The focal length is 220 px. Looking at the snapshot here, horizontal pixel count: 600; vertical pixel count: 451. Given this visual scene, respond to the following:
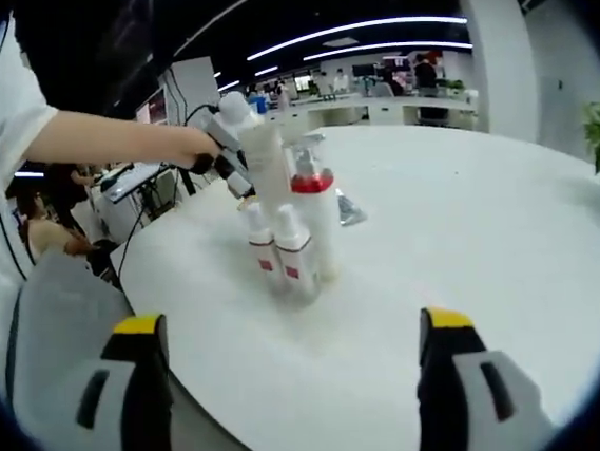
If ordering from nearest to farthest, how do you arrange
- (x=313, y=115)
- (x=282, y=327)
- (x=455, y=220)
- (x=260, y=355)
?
(x=260, y=355) < (x=282, y=327) < (x=455, y=220) < (x=313, y=115)

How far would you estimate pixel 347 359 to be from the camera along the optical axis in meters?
0.175

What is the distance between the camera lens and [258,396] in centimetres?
15.5

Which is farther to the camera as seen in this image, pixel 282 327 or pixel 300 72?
pixel 300 72

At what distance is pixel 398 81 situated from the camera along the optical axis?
3186mm

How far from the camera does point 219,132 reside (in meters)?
0.280

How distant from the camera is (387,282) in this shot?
0.240 meters

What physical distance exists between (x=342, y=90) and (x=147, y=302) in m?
5.559

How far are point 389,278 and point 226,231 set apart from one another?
0.307m

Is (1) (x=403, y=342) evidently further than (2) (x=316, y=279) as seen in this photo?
No

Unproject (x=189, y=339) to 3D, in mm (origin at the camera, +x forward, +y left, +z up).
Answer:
(217, 132, -140)

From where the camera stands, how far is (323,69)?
15.152 ft

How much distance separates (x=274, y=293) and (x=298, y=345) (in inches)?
3.21

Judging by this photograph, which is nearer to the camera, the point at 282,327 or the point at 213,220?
the point at 282,327

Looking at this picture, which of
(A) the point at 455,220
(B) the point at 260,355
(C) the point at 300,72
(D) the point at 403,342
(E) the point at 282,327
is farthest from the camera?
(C) the point at 300,72

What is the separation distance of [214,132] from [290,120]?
2639 mm

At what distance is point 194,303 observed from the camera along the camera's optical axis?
26.9 cm

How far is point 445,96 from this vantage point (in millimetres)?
2571

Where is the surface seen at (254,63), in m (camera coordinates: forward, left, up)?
(4.375, 1.113, 4.034)

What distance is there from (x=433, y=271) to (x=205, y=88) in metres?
5.029

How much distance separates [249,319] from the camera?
9.28 inches

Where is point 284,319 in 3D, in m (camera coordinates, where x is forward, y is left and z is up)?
(0.229, 0.017, -0.104)

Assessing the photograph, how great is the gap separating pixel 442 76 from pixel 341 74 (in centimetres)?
261.4
